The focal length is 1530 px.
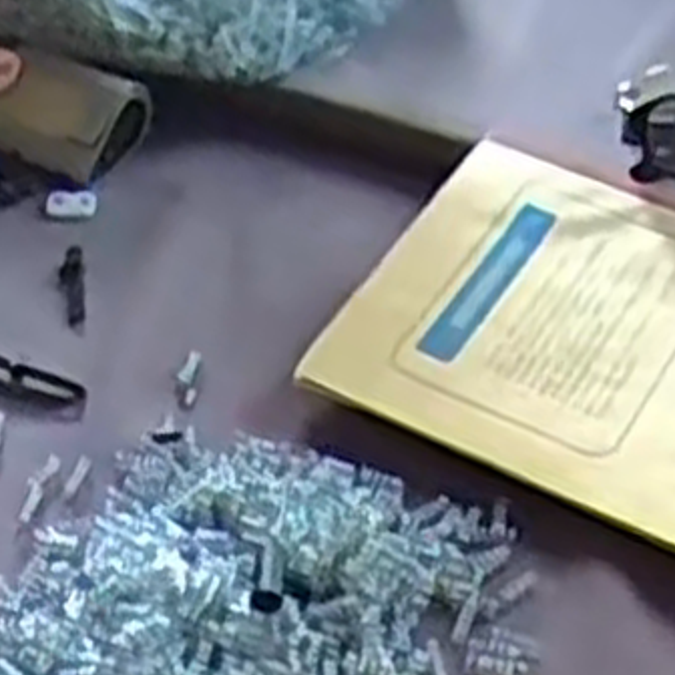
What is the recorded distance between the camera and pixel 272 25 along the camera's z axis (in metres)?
0.617

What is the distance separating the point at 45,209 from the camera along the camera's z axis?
0.573m

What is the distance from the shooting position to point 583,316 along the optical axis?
517 mm

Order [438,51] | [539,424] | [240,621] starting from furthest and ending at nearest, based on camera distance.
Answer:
[438,51], [539,424], [240,621]

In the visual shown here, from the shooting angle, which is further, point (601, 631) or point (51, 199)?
point (51, 199)

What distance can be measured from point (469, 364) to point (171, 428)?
0.098 meters

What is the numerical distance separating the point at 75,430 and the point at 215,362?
55mm

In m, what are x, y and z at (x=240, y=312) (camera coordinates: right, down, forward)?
(-0.034, -0.009, 0.539)

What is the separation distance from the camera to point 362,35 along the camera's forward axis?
2.097 ft

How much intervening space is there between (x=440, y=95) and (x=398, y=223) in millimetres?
83

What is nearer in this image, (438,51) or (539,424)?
(539,424)

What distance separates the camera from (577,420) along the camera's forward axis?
0.481 metres

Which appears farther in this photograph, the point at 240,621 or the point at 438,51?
the point at 438,51

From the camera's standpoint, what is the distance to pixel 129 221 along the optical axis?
576 mm

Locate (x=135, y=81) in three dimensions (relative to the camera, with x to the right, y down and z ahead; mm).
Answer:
(-81, -102, 602)

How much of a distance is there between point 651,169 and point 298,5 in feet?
0.540

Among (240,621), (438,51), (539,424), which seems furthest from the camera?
(438,51)

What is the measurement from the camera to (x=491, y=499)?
465 mm

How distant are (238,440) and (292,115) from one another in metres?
0.174

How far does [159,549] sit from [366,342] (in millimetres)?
102

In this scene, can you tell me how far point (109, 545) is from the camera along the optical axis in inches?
17.53

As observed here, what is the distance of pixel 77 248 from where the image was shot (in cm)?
55.7

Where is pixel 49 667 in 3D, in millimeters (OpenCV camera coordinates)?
(-77, 87, 412)
